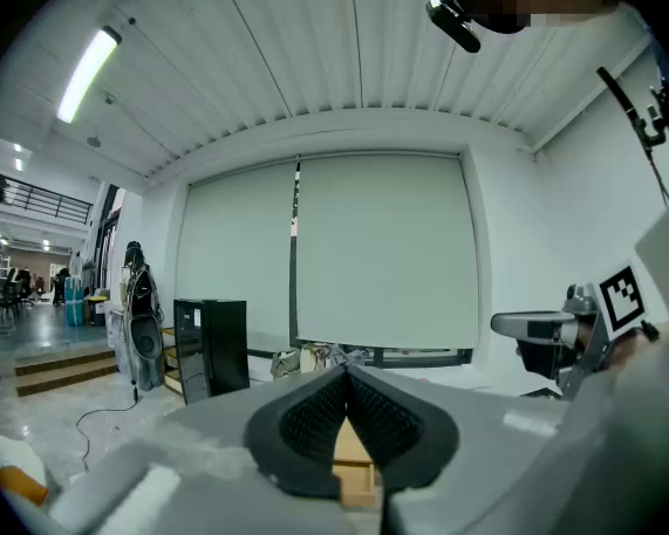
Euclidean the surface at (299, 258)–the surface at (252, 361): 1.17 metres.
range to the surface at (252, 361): 1.59 metres.
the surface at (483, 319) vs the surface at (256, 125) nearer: The surface at (483, 319).
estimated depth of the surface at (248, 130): 1.65 metres.
